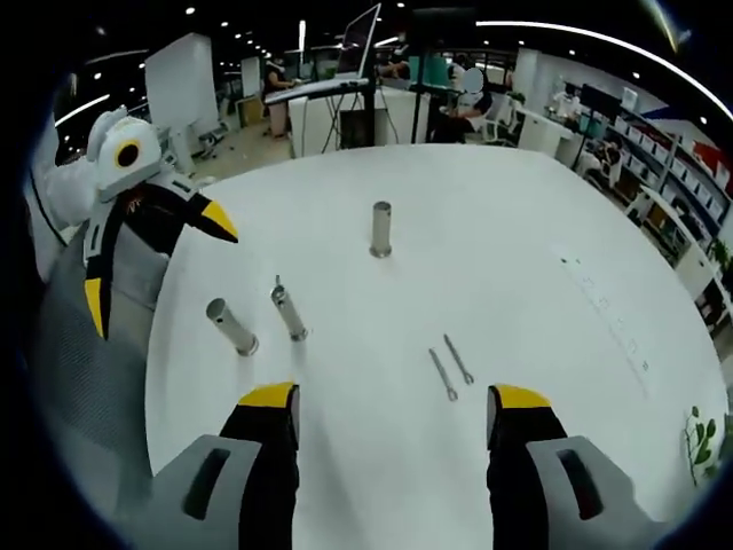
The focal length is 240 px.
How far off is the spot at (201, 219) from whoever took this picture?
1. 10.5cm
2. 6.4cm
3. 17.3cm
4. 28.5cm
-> 3
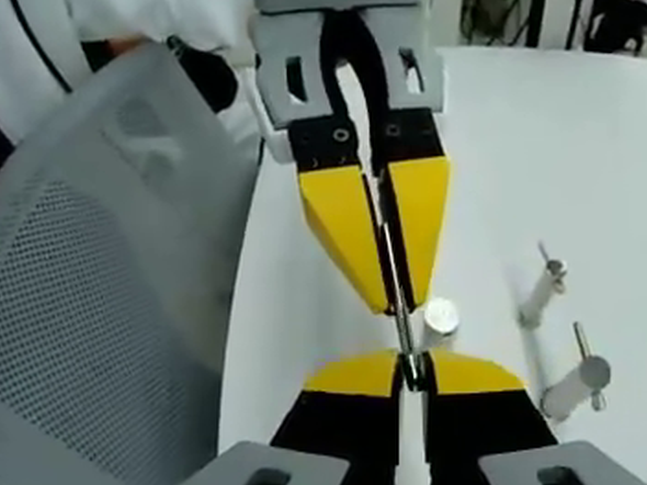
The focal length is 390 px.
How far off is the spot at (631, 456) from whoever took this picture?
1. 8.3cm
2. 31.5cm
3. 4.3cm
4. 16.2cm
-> 4
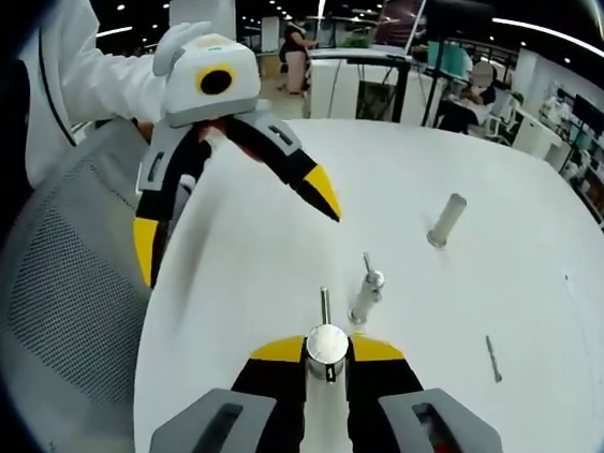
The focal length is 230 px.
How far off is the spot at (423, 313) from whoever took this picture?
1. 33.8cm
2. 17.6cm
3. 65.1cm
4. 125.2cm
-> 2
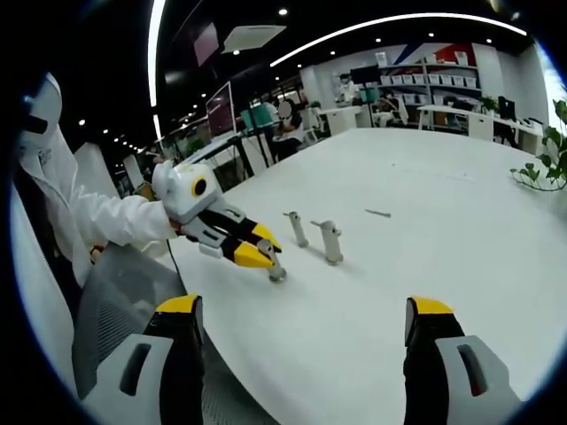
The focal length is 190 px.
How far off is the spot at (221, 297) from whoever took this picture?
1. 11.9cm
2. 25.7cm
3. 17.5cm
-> 2
